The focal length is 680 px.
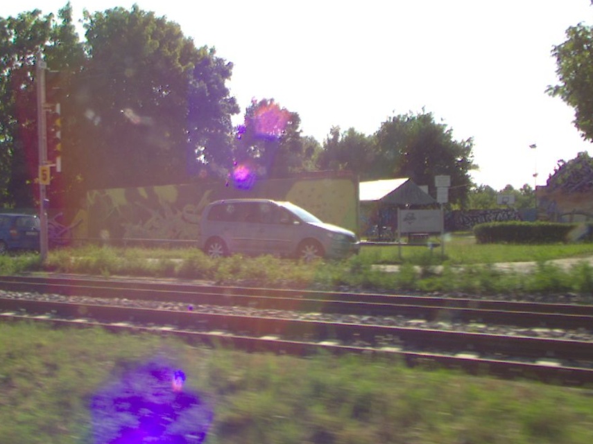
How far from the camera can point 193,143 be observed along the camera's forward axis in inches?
1771

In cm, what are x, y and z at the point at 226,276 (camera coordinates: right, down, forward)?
(-127, 93, 1204)

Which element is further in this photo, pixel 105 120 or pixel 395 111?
pixel 395 111

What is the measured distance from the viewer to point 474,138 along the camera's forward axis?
7600 cm

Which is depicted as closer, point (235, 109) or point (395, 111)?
point (235, 109)

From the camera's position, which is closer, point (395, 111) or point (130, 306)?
point (130, 306)

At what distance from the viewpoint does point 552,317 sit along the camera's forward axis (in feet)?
29.6

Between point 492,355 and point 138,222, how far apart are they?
2814cm

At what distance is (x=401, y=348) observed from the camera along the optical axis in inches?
253

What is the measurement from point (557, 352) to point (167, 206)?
2711 centimetres

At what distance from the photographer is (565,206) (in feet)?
144

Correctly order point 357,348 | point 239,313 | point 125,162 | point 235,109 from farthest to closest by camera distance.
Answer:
point 235,109 → point 125,162 → point 239,313 → point 357,348

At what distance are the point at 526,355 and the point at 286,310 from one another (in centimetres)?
334

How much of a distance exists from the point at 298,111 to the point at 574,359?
160 feet

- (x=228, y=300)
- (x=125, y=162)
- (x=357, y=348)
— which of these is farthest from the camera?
(x=125, y=162)

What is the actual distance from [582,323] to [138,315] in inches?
191

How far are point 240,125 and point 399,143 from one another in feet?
76.5

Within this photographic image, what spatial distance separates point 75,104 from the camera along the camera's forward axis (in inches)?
1585

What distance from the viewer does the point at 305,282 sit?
37.1 feet

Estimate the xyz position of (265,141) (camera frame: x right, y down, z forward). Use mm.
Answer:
(-2528, -5947, 52757)

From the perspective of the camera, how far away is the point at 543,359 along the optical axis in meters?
6.24

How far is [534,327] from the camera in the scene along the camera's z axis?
775 cm

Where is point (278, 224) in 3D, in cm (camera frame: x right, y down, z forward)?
(-50, 4, 1730)
